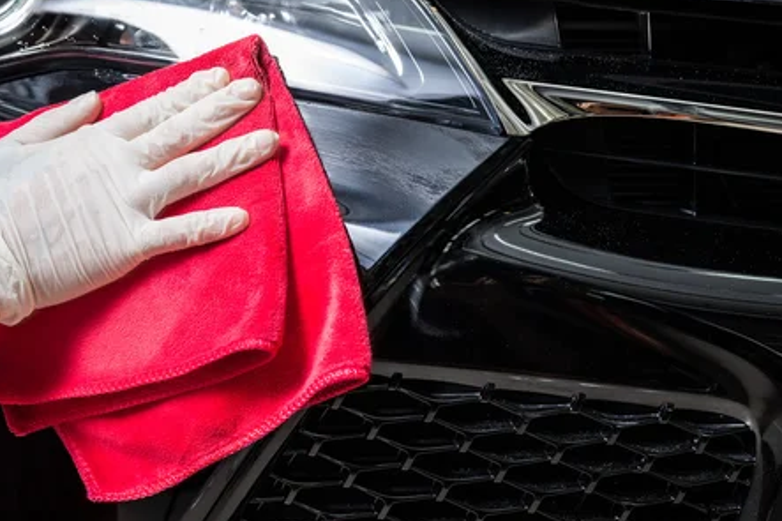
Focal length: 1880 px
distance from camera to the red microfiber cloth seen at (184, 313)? 102.8 centimeters
